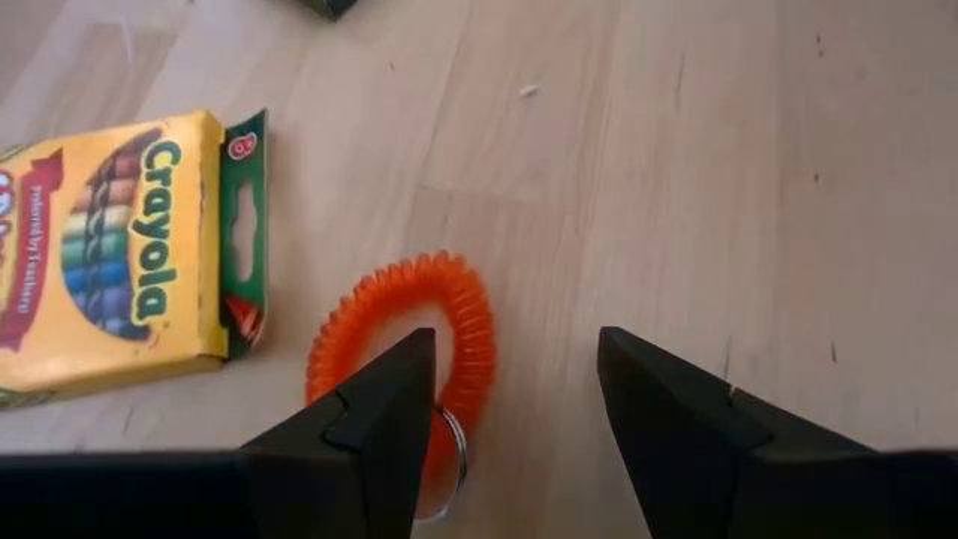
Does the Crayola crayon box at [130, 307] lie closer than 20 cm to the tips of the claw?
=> Yes.
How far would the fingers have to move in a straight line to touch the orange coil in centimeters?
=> The orange coil is 2.7 cm away.
